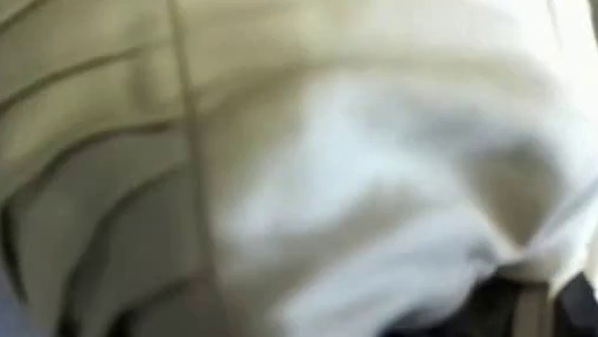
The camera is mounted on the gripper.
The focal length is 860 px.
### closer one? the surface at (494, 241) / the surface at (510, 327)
surface at (510, 327)

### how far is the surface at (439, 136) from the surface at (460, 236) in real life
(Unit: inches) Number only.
0.9

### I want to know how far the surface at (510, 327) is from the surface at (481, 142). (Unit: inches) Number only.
2.9

